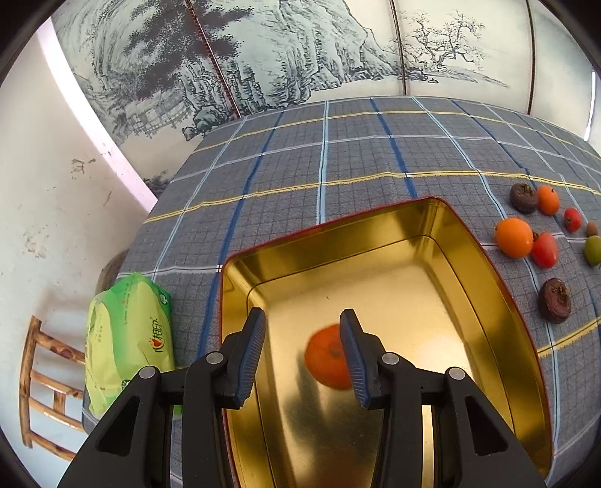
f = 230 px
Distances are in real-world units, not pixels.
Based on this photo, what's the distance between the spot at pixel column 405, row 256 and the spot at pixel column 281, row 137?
31 cm
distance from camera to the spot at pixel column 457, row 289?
15 cm
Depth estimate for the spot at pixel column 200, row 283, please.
22 cm
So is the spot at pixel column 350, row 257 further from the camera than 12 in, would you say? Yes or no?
no
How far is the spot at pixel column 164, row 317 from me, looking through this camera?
19 cm
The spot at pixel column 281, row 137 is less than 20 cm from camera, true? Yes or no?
no
